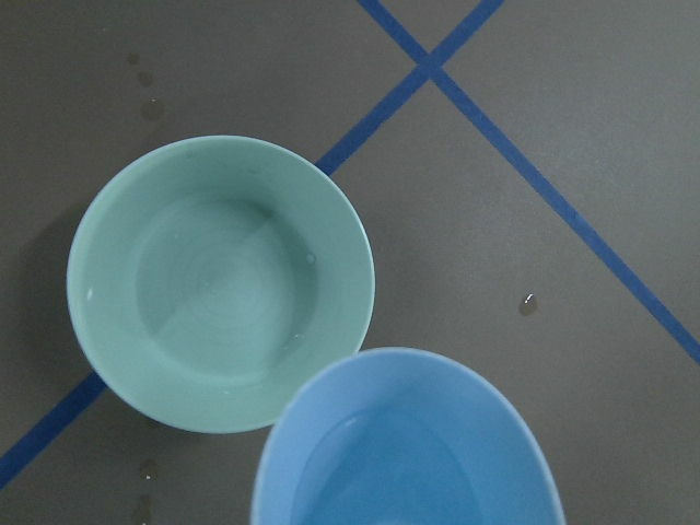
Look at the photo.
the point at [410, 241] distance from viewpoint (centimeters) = 27
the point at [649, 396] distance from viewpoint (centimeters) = 30
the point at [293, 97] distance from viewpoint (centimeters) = 27
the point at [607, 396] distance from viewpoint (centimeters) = 29
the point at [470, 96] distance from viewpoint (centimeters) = 29
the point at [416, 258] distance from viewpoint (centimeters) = 27
